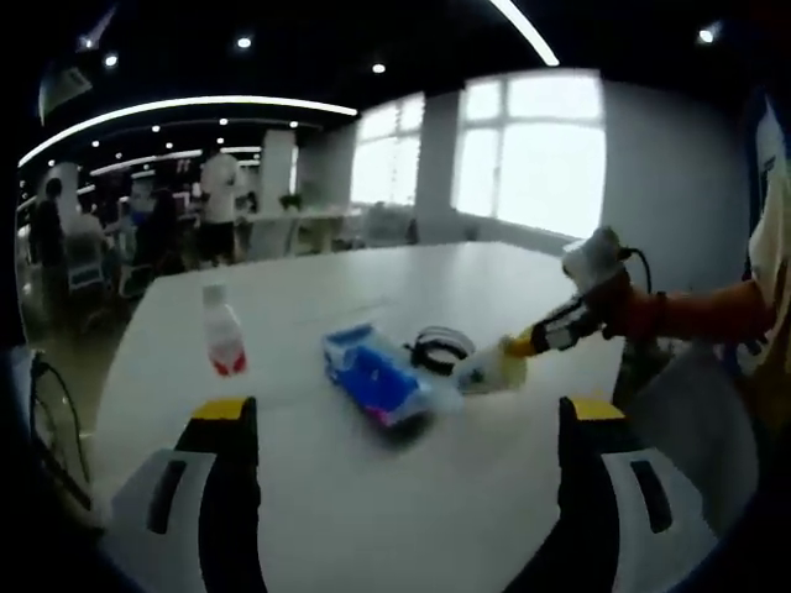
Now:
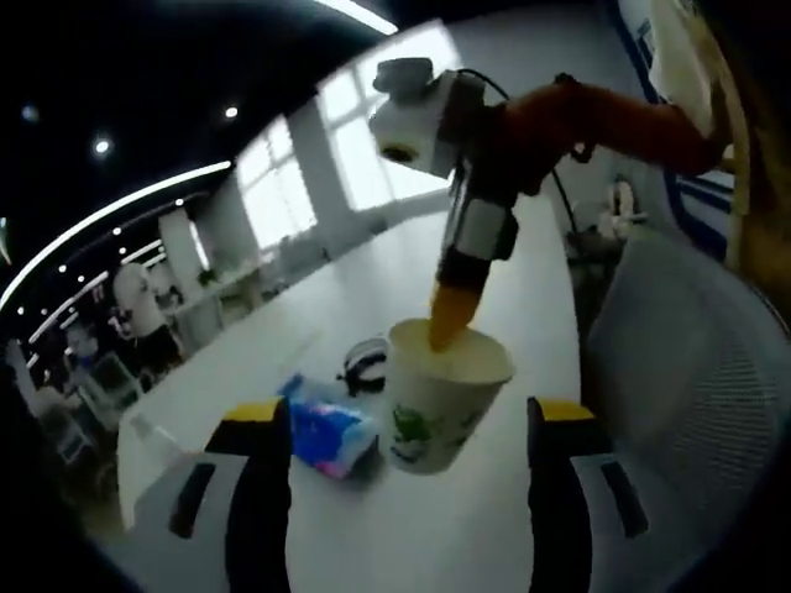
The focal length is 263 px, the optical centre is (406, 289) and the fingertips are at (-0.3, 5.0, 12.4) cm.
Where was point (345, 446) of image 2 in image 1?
[406, 403]
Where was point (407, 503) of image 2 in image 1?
[442, 470]
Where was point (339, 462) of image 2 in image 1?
[393, 414]
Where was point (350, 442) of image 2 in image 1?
[410, 402]
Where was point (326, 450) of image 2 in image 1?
[384, 400]
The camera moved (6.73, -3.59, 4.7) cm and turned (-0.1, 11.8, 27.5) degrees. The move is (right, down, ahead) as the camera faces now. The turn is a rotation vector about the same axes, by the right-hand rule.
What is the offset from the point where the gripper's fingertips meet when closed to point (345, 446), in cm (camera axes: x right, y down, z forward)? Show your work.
Match in image 1: (406, 403)
Lens distortion: too large to triangulate
Depth ≈ 22.7 cm
Right of the camera ≈ -6.1 cm
Down from the camera ≈ 15.9 cm
Offset = (right, down, depth) − fingertips = (-6.1, 15.9, 22.7) − (-0.3, 5.0, 12.4) = (-5.8, 10.9, 10.3) cm
Between the fingers? no
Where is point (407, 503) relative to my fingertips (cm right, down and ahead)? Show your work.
Match in image 1: (442, 470)
Lens distortion: too large to triangulate
Depth ≈ 19.6 cm
Right of the camera ≈ 0.1 cm
Down from the camera ≈ 21.2 cm
Offset = (right, down, depth) − fingertips = (0.1, 21.2, 19.6) − (-0.3, 5.0, 12.4) = (0.4, 16.2, 7.2) cm
Between the fingers? no
